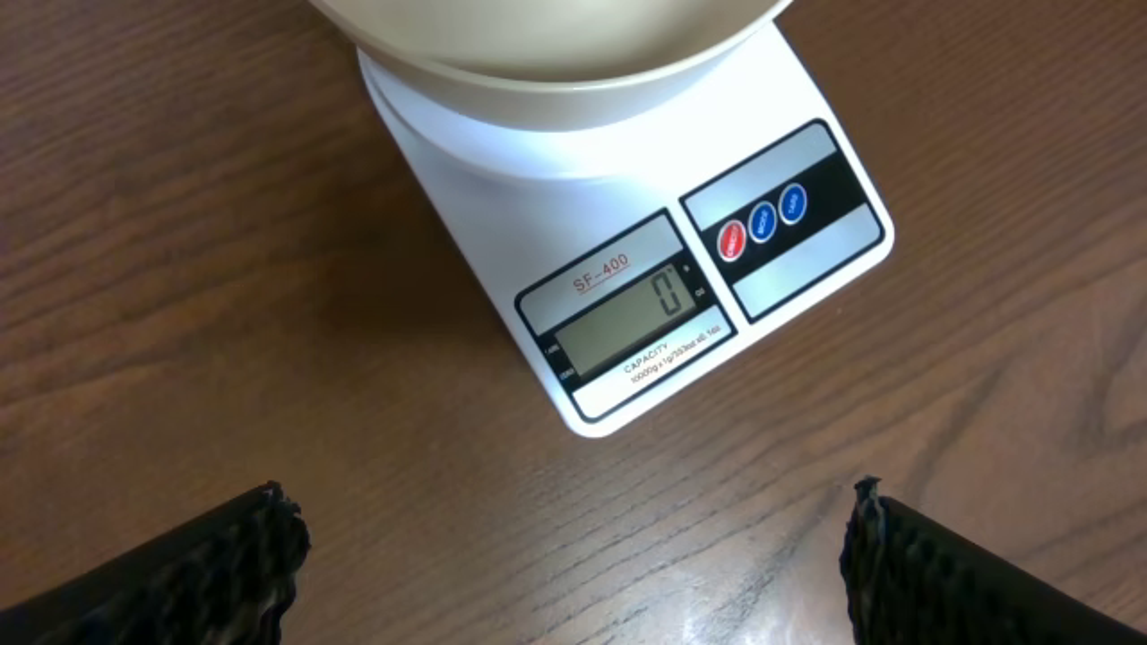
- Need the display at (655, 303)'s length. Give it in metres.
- 0.05 metres
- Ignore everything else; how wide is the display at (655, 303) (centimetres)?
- 2 centimetres
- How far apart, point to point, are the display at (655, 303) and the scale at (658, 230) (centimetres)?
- 3 centimetres
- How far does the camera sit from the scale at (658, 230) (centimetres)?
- 22 centimetres
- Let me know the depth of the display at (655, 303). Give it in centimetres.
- 22 centimetres
